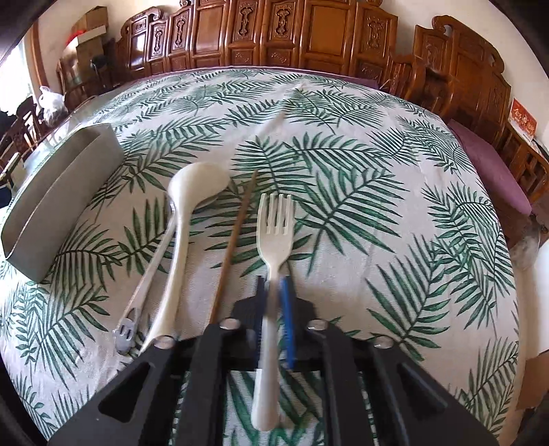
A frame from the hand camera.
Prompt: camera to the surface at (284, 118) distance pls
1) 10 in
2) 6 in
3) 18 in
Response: 1)

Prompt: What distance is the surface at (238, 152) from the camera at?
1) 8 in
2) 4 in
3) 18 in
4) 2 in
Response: 1)

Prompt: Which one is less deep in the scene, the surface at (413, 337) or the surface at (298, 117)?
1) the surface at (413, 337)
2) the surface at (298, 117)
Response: 1)

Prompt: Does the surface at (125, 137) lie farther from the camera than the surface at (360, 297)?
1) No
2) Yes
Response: 2)

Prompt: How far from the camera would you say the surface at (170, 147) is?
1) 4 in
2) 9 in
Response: 2)

